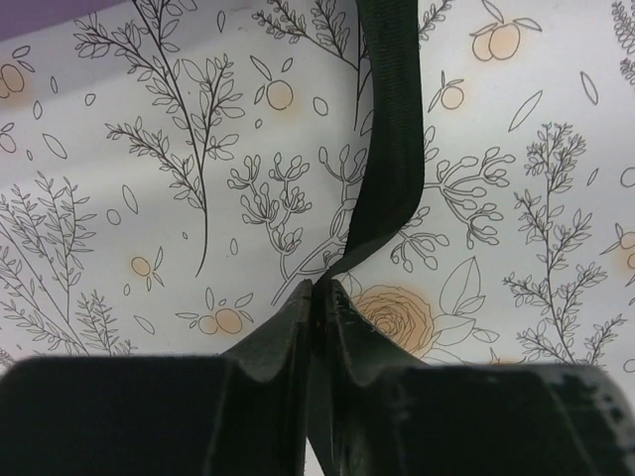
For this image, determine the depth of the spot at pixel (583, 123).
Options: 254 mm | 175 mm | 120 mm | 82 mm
120 mm
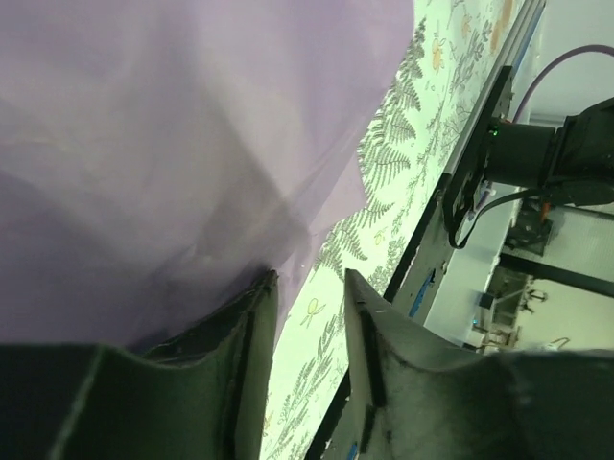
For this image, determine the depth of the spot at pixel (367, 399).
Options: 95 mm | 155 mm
95 mm
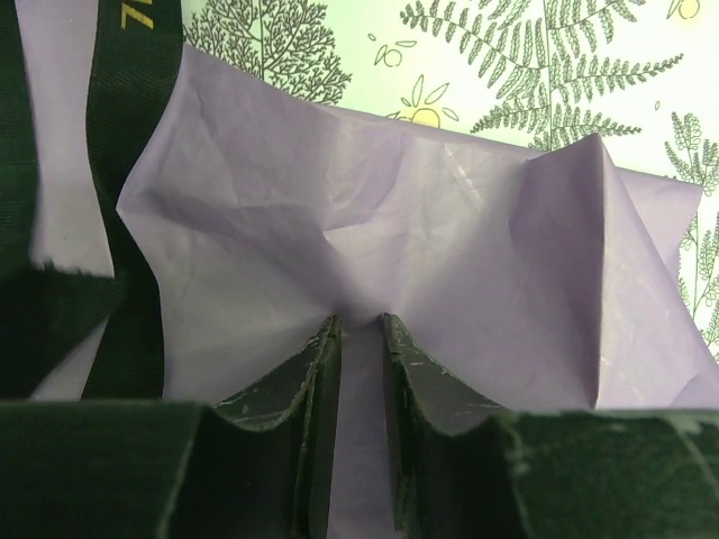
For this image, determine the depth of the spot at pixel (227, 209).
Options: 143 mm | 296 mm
143 mm
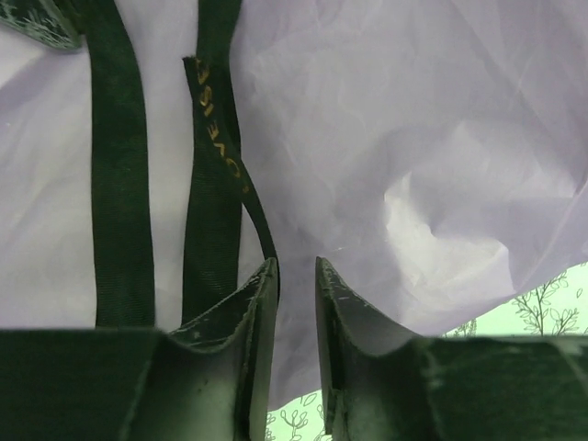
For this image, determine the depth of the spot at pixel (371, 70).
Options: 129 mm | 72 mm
129 mm
